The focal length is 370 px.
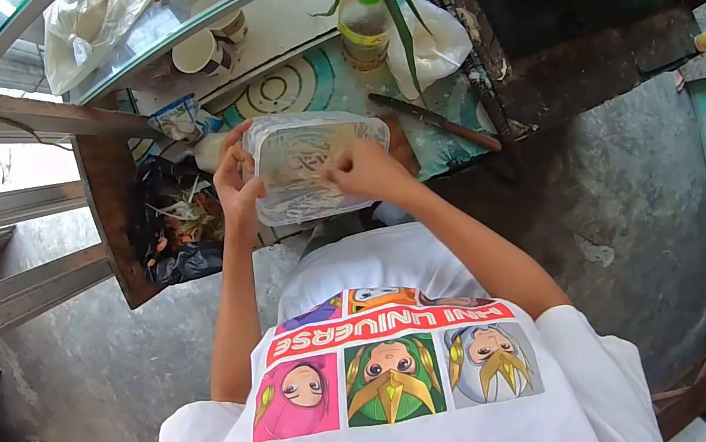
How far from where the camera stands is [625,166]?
1355 millimetres

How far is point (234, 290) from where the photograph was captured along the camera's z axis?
16.71 inches

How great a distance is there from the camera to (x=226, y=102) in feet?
1.930

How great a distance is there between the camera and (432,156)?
60.8 centimetres

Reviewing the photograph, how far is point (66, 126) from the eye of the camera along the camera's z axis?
0.334 meters

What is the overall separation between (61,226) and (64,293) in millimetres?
1511

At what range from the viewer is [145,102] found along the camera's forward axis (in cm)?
55.6

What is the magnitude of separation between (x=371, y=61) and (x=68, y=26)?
459 millimetres

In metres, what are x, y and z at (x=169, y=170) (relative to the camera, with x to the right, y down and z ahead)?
(-0.296, -0.078, 0.535)

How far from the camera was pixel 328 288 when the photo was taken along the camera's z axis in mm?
449

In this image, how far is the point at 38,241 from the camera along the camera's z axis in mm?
1399

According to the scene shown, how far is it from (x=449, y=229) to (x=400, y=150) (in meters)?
0.258

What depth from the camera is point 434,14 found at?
48.9 centimetres

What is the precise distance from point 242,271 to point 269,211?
9.3 cm

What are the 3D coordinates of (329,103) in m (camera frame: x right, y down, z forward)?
(-0.038, -0.197, 0.593)

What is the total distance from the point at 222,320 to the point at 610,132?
169.8cm

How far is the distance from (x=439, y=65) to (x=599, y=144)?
1.299 metres

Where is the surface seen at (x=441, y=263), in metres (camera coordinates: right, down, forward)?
(0.112, 0.054, 0.454)
